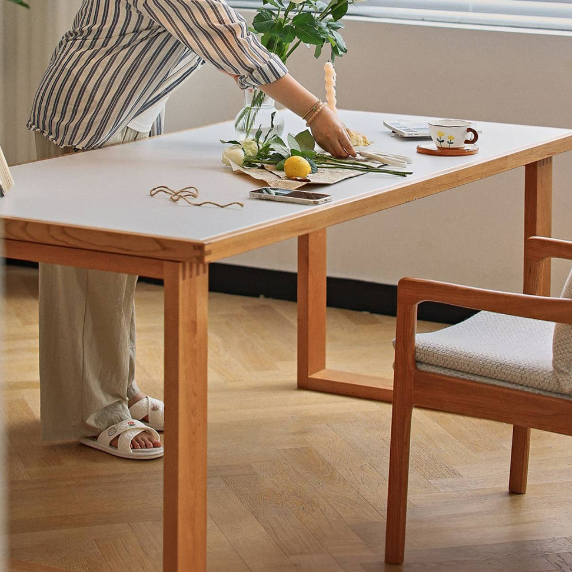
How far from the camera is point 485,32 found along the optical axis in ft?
22.5

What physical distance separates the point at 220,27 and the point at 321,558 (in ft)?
3.54

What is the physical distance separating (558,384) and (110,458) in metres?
1.63

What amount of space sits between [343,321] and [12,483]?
9.19 ft

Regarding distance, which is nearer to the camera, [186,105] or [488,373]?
[488,373]

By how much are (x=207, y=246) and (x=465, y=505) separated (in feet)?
5.04

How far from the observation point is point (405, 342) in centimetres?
372

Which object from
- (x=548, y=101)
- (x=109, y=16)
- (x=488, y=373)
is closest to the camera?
(x=488, y=373)

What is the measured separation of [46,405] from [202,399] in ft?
5.34

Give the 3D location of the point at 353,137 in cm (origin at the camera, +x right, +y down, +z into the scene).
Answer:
(15, -34, 461)

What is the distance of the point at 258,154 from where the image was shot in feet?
14.1

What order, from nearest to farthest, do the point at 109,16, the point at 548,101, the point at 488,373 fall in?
the point at 488,373, the point at 109,16, the point at 548,101

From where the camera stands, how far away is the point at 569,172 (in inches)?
267

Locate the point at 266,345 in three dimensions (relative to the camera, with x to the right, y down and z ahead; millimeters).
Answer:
(-65, 195, 6624)

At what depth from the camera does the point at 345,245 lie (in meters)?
7.48

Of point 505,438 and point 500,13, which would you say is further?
point 500,13

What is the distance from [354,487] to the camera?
457 cm

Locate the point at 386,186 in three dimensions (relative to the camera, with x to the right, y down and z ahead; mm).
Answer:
(194, -192, 3883)

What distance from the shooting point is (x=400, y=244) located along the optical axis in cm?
734

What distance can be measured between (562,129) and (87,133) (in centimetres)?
139

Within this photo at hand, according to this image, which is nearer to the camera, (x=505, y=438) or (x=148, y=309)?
(x=505, y=438)

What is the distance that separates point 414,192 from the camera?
13.1 feet

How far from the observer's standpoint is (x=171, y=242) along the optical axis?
3.08m
